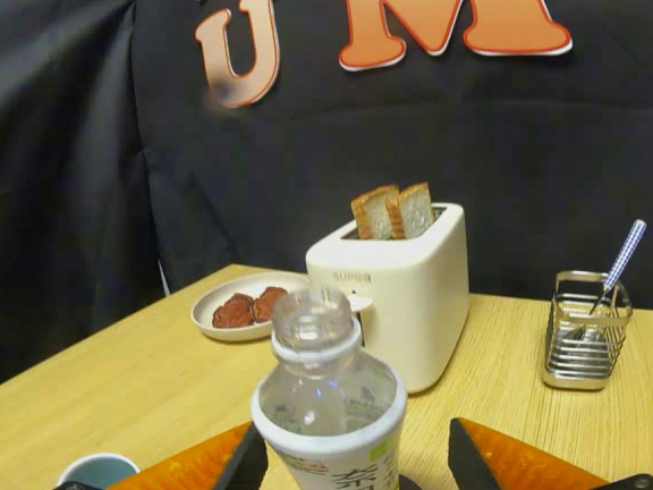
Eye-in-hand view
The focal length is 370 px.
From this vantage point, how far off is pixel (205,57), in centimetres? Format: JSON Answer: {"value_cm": 68.7}
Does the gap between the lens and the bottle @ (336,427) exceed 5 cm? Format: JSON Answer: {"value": true}
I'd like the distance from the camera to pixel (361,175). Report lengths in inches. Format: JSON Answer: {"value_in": 22.3}
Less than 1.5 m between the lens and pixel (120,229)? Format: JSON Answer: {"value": true}
